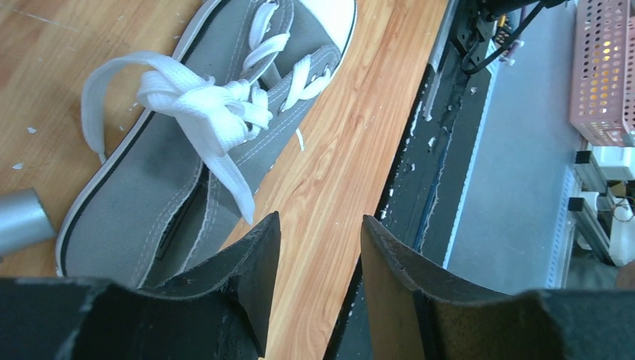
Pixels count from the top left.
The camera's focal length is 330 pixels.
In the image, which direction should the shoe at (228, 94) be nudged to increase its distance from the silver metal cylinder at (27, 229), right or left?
right
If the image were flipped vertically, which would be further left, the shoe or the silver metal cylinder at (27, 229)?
the silver metal cylinder
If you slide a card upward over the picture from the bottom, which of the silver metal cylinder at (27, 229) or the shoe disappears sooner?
the silver metal cylinder
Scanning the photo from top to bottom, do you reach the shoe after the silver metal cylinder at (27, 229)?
no
